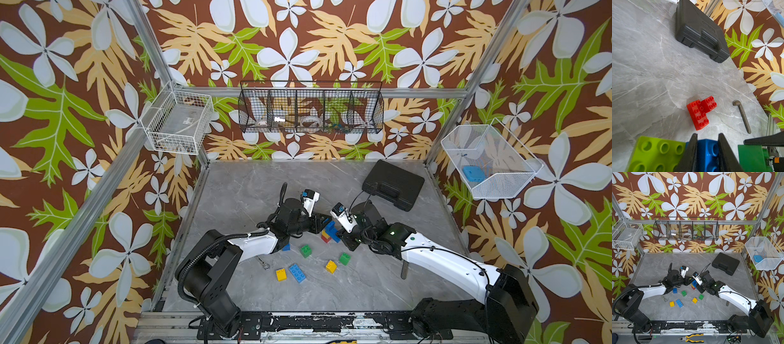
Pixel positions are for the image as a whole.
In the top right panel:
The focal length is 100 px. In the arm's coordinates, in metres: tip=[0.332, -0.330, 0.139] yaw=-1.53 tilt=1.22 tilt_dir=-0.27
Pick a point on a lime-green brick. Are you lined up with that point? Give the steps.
Lime-green brick: pixel (656, 153)
Where the gripper would land if lowered vertically: (707, 139)
Error right in the image ≈ -0.039 m
Error up in the image ≈ -0.010 m
Image right, in the arm's axes = (cos(yaw), sin(yaw)) = (cos(-1.53), sin(-1.53)) = (0.041, -0.999)
Image up, in the arm's axes = (-sin(yaw), cos(yaw)) = (0.999, 0.041)
Move = error right · image right + error up · image up = -0.039 · (0.041, -0.999) + (-0.010) · (0.999, 0.041) = (-0.012, 0.039) m
New position = tip + move = (0.332, -0.330) + (-0.012, 0.039) = (0.320, -0.291) m
Distance to move = √((-0.012)² + 0.039²) = 0.041 m
Lined up (within 0.02 m)? 0.041 ≥ 0.02, so no
